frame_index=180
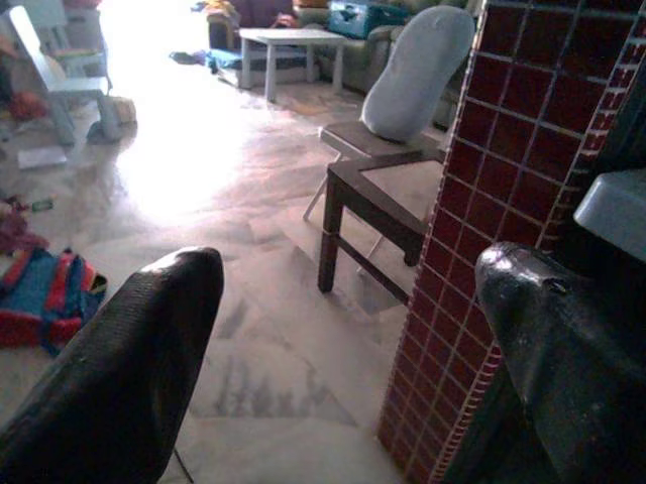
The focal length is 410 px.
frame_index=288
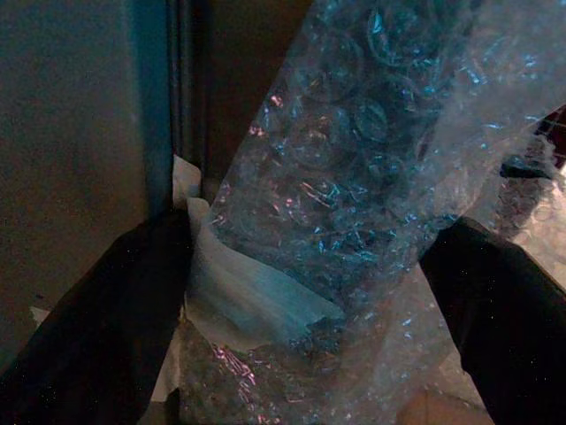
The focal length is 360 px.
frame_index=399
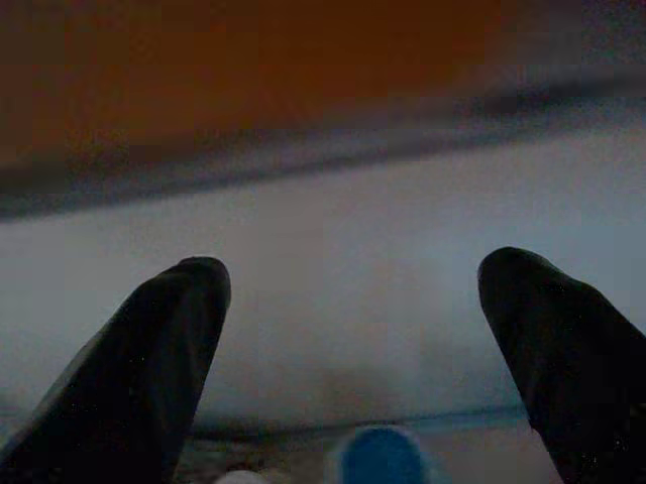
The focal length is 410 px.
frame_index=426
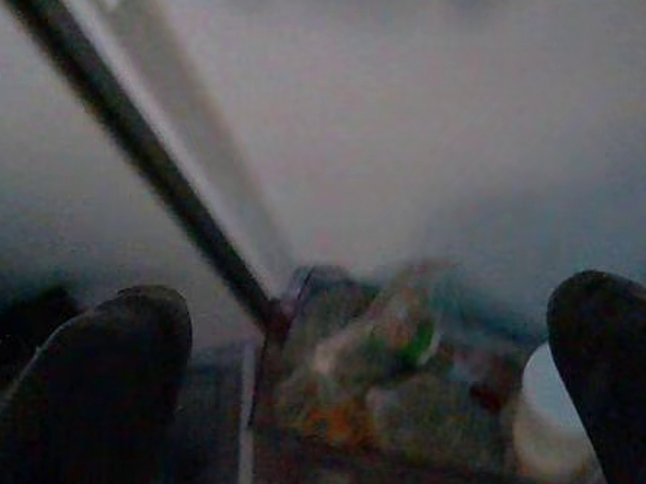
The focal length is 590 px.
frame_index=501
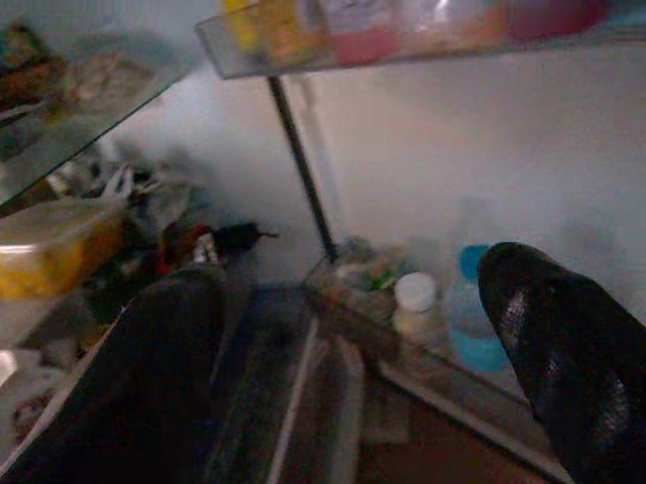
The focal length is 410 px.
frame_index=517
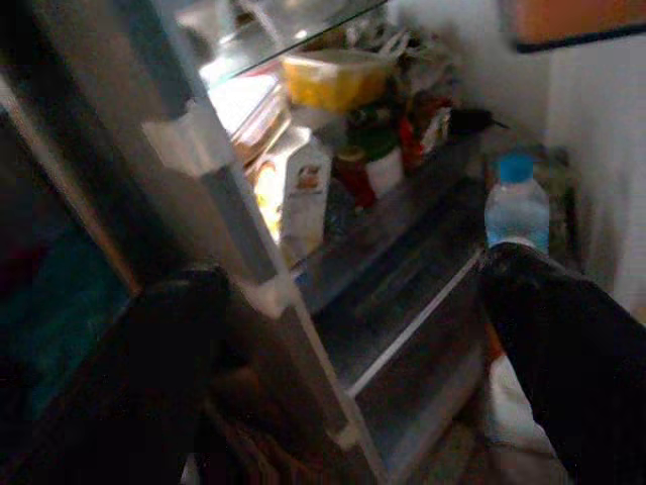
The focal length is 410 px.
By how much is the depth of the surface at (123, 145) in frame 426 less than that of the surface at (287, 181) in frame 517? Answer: 16 cm
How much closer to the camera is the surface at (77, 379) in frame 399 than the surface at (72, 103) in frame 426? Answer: 20 cm
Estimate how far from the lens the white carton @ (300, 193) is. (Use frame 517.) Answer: 47 cm
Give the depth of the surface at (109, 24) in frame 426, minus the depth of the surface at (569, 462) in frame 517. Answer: 16 cm
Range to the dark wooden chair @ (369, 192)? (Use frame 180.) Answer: 92 cm
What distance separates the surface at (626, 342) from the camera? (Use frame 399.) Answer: 6 cm
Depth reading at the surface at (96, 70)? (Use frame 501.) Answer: 48 cm
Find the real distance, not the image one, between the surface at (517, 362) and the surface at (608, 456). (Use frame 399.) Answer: 3 cm
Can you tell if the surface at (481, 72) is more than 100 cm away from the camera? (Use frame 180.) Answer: no
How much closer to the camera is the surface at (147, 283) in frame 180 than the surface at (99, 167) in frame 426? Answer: 22 cm
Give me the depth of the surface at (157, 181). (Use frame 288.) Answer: 9 cm
